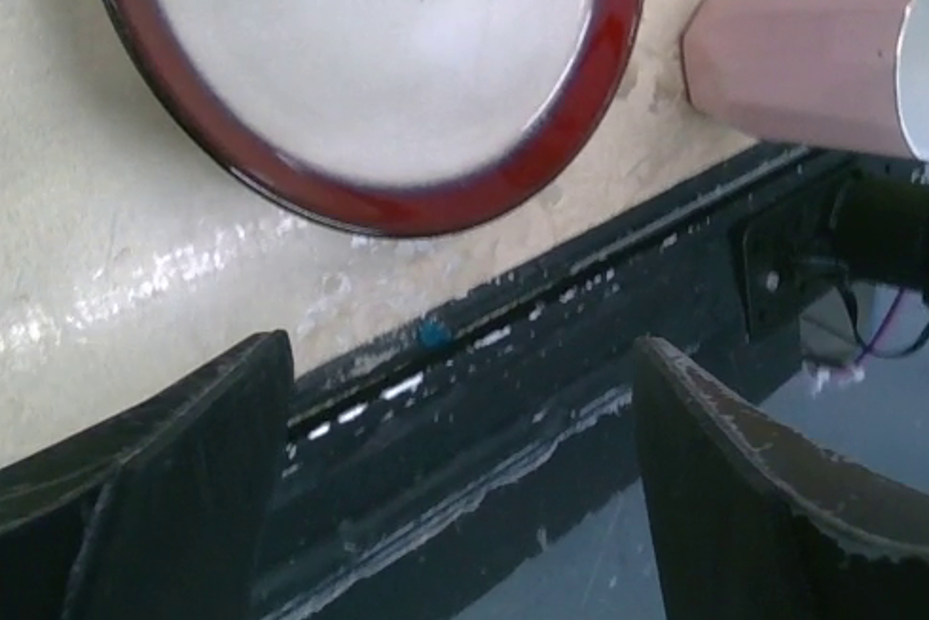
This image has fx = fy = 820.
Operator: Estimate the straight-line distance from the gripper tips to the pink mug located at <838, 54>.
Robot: Approximately 23.6 centimetres
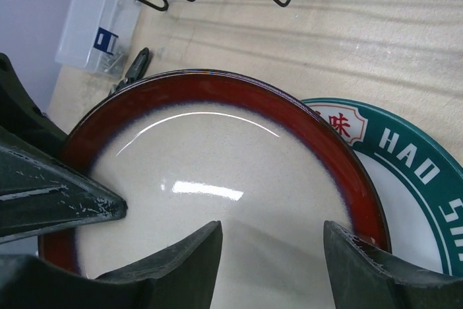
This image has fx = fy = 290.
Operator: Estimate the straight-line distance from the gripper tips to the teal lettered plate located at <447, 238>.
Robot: Approximately 8.5 centimetres
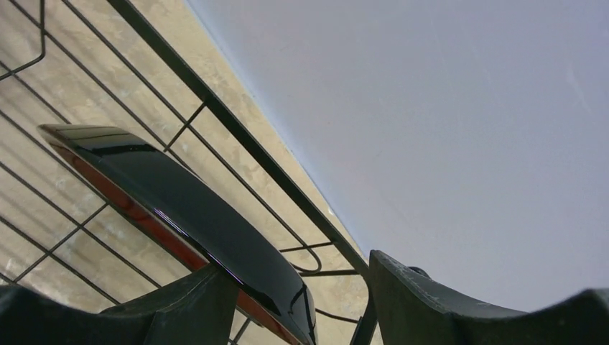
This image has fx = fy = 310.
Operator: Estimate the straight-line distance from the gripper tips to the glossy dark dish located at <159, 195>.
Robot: Approximately 6.8 centimetres
